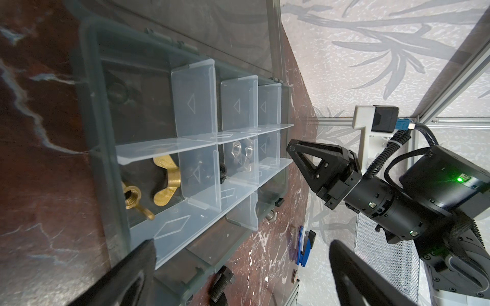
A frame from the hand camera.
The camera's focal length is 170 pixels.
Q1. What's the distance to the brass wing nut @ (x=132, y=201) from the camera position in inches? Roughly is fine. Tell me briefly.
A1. Depth: 5 in.

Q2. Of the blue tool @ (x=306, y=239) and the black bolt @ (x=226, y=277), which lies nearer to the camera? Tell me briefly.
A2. Should be the black bolt.

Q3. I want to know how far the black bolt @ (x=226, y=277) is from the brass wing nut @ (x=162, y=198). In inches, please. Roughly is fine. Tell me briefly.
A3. Straight line: 7 in.

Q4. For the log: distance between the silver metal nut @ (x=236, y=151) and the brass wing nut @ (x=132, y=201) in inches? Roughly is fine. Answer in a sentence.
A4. I'd say 5 in.

